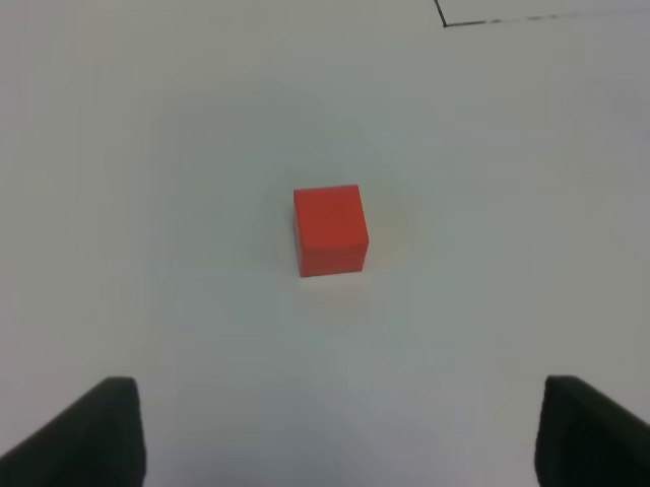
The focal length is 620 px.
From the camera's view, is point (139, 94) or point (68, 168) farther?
point (139, 94)

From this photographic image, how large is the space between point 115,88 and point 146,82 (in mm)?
23

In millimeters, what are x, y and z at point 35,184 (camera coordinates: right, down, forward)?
(-191, -37, 412)

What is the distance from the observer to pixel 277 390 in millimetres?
352

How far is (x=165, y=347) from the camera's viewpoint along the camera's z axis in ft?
1.186

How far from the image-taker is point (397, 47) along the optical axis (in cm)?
47.9

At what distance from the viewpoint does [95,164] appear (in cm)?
42.1

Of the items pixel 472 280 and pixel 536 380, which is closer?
pixel 536 380

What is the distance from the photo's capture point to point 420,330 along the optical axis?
371 mm

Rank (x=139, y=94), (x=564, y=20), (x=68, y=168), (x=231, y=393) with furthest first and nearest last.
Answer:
(x=564, y=20) → (x=139, y=94) → (x=68, y=168) → (x=231, y=393)

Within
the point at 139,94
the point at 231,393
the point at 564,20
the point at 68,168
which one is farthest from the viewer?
the point at 564,20

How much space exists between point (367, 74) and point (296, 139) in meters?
0.081

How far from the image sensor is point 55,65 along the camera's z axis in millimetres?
461

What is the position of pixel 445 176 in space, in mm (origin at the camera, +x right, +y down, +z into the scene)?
(83, -44, 424)

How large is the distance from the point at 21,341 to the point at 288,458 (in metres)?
0.169

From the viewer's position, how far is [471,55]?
1.567ft

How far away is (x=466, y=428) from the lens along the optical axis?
0.345 m

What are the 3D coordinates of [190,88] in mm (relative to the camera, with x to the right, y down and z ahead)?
(-98, -111, 454)

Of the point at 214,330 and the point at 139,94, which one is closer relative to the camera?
the point at 214,330

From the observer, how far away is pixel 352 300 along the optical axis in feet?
1.244

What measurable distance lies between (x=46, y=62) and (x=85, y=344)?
0.747 feet

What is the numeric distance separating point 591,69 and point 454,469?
318 millimetres

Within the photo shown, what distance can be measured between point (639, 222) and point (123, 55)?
385mm
